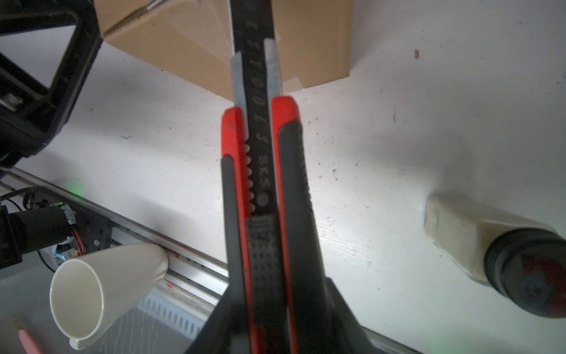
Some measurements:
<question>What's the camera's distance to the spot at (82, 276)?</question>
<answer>Approx. 244 mm.</answer>
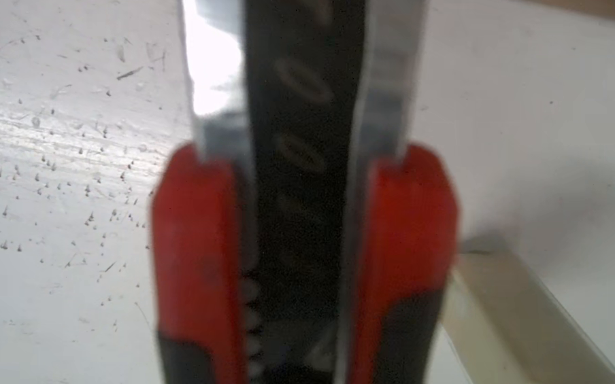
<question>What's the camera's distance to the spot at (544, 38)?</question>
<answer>Approx. 204 mm.</answer>
